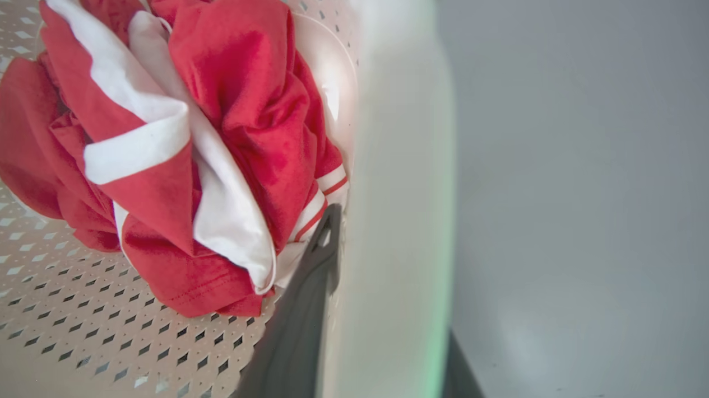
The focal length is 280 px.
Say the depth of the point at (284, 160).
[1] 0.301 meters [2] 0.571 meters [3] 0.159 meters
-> 3
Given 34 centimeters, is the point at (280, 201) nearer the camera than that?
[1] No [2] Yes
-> 2
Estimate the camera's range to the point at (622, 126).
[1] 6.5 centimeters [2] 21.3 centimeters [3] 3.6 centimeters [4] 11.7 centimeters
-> 2
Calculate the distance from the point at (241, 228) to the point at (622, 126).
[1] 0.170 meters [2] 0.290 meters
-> 2
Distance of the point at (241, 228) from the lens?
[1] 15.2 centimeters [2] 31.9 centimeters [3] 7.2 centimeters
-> 1
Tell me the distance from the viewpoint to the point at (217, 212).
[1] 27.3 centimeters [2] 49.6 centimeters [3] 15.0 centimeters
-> 3
